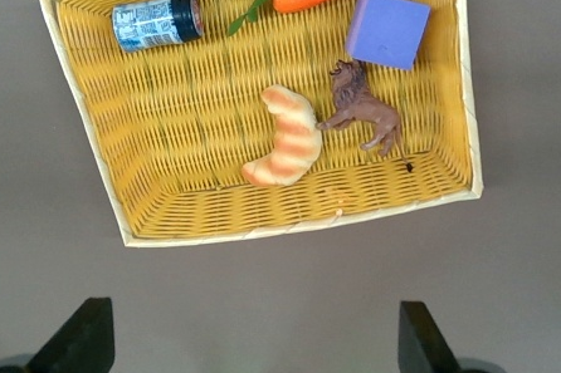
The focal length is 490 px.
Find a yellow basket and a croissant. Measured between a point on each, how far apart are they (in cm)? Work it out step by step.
Yellow basket: at (174, 114), depth ≈ 54.6 cm
Croissant: at (297, 138), depth ≈ 50.9 cm
Difference across the image ≈ 14.0 cm
Depth difference = 54.6 - 50.9 = 3.7 cm
Straight-line distance = √(difference across the image² + depth difference²) = √(14.0² + 3.7²) = 14.5 cm
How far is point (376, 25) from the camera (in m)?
0.447
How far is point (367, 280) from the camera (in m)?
0.606
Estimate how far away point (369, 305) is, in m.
0.619
